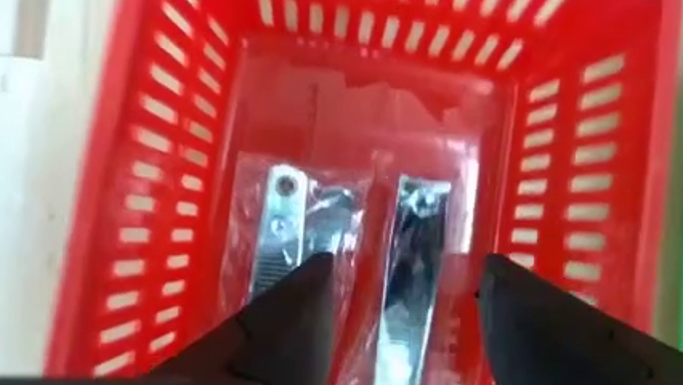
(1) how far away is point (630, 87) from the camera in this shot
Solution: 11.0 cm
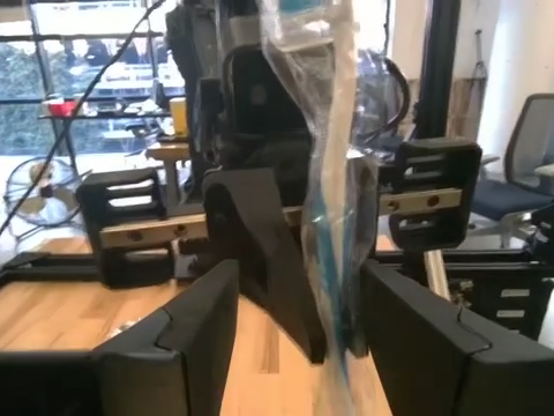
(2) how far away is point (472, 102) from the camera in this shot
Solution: 432.0 cm
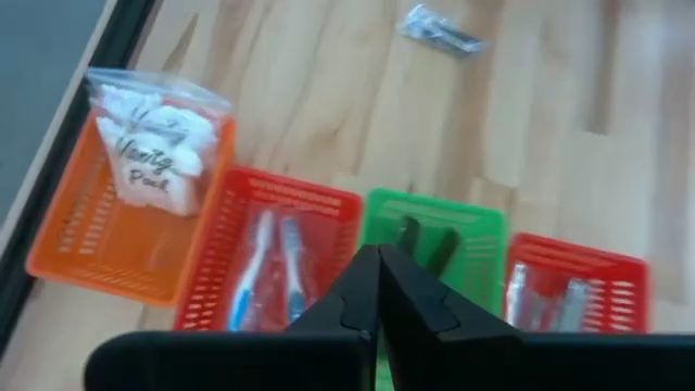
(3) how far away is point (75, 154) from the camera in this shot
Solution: 26.8 cm
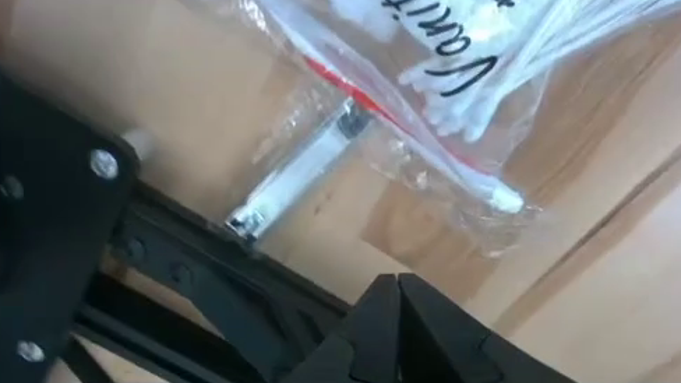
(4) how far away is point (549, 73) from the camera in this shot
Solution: 14.0 cm
